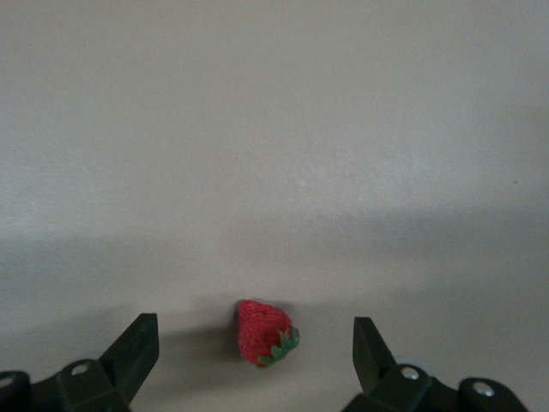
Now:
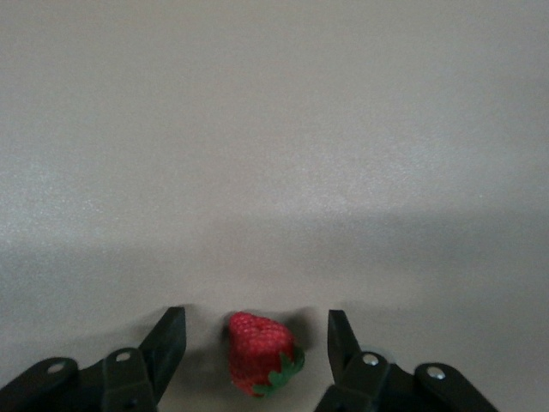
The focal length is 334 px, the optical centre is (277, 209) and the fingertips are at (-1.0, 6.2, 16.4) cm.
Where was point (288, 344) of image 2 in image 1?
[287, 326]
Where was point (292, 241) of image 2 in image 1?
[301, 235]
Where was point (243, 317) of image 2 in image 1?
[250, 304]
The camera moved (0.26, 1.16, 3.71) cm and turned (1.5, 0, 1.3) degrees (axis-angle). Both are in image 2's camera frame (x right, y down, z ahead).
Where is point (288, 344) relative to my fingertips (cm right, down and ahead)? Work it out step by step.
In image 1: (287, 326)
Lens distortion: small
With the camera's turn undone = (287, 326) rotated by (-1.5, 0, -1.3) degrees = (290, 336)
Disparity in y = 336 − 344 = -8 px, too small to triangulate
Estimated depth ≈ 13.5 cm
Right of the camera = (x − centre x) × depth ÷ focal length = (288 − 277) × 13.5 ÷ 334 = 0.4 cm
Down from the camera = (y − centre y) × depth ÷ focal length = (344 − 209) × 13.5 ÷ 334 = 5.5 cm
From the fingertips = (right, down, depth) − fingertips = (0.4, 5.5, 13.5) − (-1.0, 6.2, 16.4) = (1.4, -0.7, -2.9) cm
Between the fingers? maybe
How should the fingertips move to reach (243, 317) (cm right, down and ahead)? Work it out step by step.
In image 1: (250, 304)
Lens distortion: small
With the camera's turn undone = (250, 304) rotated by (-1.5, 0, -1.3) degrees = (252, 314)
Disparity in x = 252 − 243 = 9 px, too small to triangulate
Estimated depth ≈ 15.0 cm
Right of the camera = (x − centre x) × depth ÷ focal length = (243 − 277) × 15.0 ÷ 334 = -1.5 cm
Down from the camera = (y − centre y) × depth ÷ focal length = (317 − 209) × 15.0 ÷ 334 = 4.9 cm
From the fingertips = (right, down, depth) − fingertips = (-1.5, 4.9, 15.0) − (-1.0, 6.2, 16.4) = (-0.5, -1.3, -1.4) cm
Between the fingers? maybe
